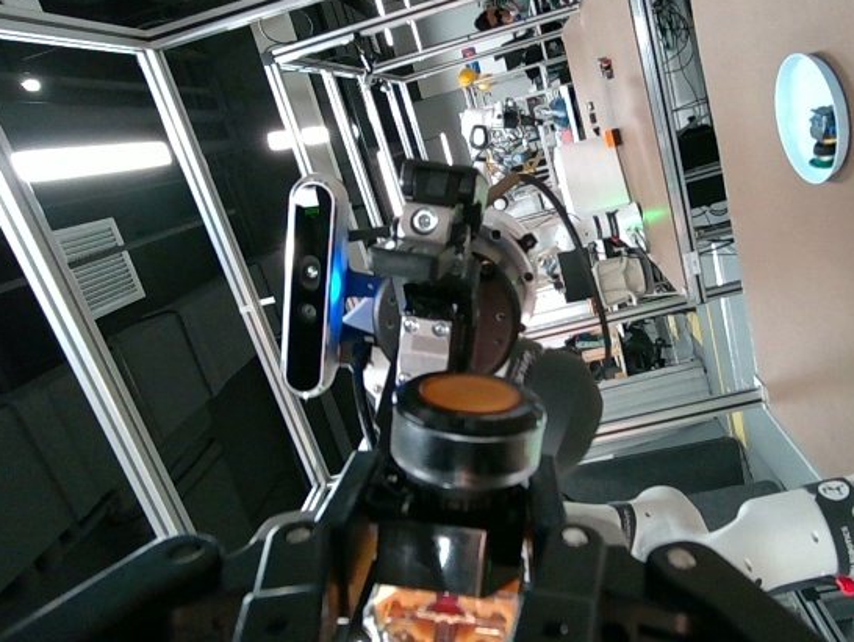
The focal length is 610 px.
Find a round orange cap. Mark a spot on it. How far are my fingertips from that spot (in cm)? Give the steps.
Where the fingertips would meet: pixel (456, 489), depth ≈ 16.4 cm
Round orange cap: pixel (459, 396), depth ≈ 14.4 cm
Forward = object depth − fingertip depth = 14.4 − 16.4 = -2.0 cm
Right of the fingertips ≈ 0.2 cm
Down from the fingertips ≈ -2.9 cm
Distance = √(forward² + right² + down²) = √((-2.0)² + 0.2² + (-2.9)²) = 3.5 cm
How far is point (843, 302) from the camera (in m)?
0.927
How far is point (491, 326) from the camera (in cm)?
32.6
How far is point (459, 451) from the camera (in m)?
0.129
